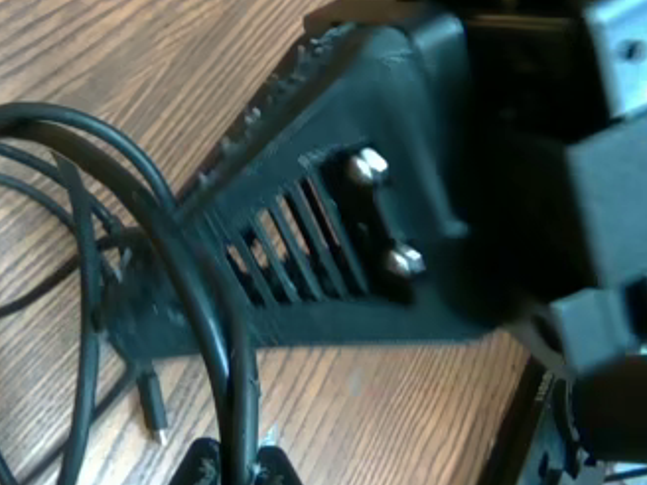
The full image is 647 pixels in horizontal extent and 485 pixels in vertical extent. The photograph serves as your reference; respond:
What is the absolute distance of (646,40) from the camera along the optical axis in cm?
9.7

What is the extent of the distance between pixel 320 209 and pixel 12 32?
0.212 metres

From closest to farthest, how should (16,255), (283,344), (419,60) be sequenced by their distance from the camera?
(419,60) → (283,344) → (16,255)

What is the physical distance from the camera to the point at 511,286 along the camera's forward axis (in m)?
0.126

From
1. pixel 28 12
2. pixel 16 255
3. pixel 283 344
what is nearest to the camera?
pixel 283 344

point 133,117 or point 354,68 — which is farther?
point 133,117

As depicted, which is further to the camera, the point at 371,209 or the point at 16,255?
the point at 16,255

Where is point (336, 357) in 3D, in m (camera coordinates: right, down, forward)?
(0.006, 0.061, 0.342)

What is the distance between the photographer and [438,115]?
0.381 feet

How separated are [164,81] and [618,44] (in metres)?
0.251

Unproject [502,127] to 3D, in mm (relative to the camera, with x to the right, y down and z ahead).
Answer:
(30, -20, 114)

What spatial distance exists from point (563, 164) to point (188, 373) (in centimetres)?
22.0

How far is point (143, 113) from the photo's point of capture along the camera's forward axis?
29.9 centimetres

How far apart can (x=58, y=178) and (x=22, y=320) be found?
0.203ft

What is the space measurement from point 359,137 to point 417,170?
1.2 centimetres

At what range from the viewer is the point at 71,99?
10.91 inches

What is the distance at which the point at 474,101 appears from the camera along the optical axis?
11.8 cm

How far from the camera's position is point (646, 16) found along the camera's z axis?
0.096 meters

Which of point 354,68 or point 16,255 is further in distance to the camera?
point 16,255

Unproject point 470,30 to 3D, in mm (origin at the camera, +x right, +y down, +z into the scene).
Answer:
(25, -37, 116)

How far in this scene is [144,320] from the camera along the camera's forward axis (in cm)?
13.4

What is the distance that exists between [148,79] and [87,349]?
0.137 metres

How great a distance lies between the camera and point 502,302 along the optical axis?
0.131 meters
